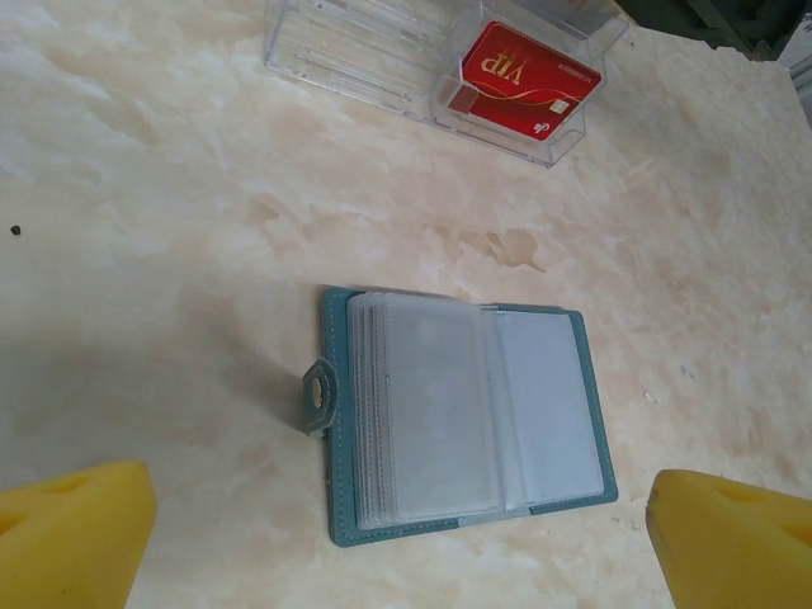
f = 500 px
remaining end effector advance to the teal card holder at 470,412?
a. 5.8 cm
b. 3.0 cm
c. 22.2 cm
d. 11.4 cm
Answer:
d
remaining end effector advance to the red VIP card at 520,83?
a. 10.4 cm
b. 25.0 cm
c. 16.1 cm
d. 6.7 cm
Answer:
b
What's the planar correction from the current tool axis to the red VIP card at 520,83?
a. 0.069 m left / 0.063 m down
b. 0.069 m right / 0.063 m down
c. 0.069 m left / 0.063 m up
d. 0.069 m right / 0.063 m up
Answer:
d
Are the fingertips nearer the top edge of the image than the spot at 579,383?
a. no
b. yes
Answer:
a
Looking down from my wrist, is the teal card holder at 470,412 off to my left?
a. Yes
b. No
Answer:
b
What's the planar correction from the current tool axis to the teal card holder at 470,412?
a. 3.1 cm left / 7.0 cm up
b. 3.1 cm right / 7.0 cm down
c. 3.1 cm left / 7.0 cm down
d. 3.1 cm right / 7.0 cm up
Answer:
b
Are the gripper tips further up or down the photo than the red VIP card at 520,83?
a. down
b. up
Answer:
a
